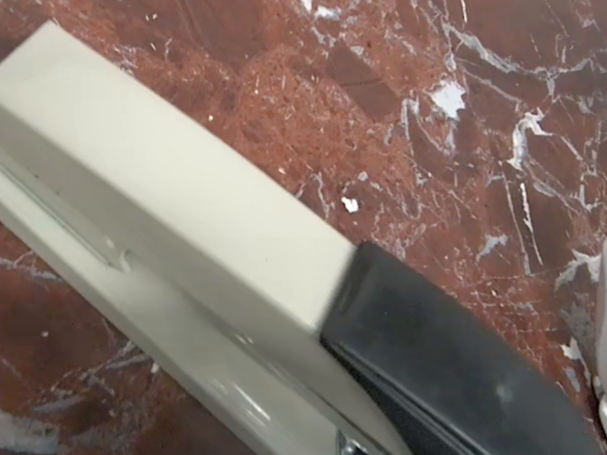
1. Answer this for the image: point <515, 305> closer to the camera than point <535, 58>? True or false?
True.
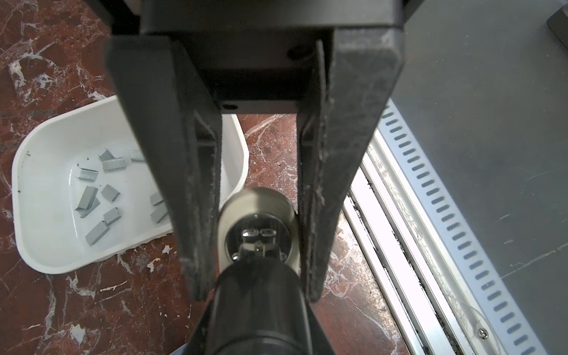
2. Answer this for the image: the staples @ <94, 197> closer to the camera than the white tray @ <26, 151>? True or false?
False.
